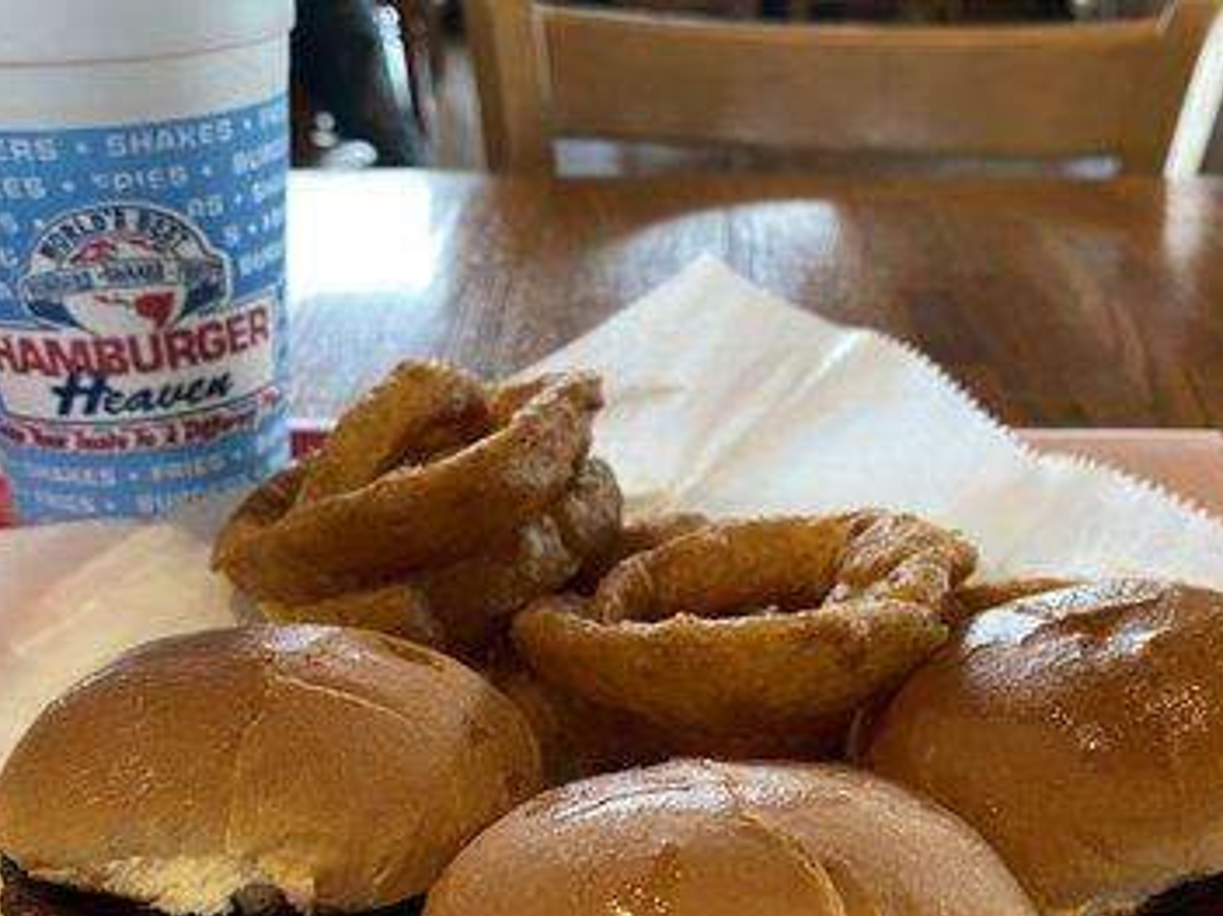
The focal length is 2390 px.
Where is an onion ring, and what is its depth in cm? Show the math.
Location: (754, 628)
Edge pixels: (534, 670), (966, 572)
Size in the image = √((966 − 534)² + (670 − 572)²) = 443 px
Real size ≈ 6.7 cm
Depth = focal length × real size ÷ size in the image = 2390 × 6.7 ÷ 443 = 36.1 cm
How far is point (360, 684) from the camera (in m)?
0.34
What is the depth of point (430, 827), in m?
0.32
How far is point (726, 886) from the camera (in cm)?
28.6
